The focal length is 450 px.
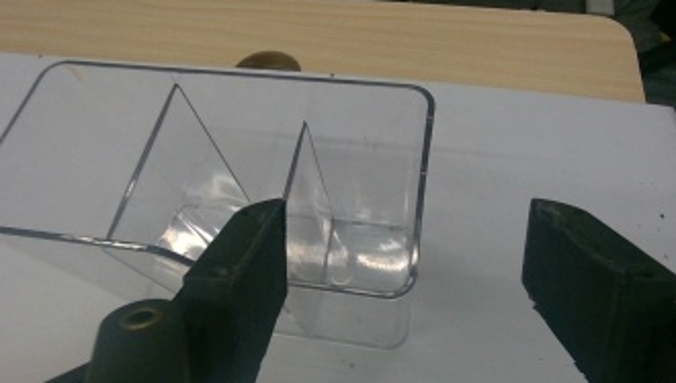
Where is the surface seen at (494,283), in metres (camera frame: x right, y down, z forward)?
(0.073, 0.043, 0.201)

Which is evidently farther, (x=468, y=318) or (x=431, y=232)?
(x=431, y=232)

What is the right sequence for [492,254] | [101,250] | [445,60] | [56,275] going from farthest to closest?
[445,60] > [56,275] > [492,254] > [101,250]

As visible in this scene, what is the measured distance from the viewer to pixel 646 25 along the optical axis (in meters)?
1.017

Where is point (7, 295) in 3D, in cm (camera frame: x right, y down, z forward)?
(-16.4, 5.2, 22.9)

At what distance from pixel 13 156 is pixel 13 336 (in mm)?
121

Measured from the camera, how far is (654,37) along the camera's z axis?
999 millimetres

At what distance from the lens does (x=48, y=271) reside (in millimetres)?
234

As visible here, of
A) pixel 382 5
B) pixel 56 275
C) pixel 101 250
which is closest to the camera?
pixel 101 250

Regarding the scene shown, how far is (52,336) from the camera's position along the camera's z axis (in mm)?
215

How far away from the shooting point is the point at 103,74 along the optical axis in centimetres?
15.6

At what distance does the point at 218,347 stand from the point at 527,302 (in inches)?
6.53

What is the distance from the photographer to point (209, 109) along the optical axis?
16.2 centimetres

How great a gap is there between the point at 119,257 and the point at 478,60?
0.836 ft

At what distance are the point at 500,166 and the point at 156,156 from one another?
6.58 inches

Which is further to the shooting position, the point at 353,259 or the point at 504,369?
the point at 353,259

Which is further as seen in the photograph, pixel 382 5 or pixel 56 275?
pixel 382 5

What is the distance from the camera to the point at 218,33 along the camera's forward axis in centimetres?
34.2

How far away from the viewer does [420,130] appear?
15.8 cm

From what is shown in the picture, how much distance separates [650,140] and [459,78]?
0.387ft

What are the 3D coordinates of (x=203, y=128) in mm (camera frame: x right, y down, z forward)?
(-50, -24, 171)

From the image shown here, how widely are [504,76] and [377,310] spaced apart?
8.50 inches

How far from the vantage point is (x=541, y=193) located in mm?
220
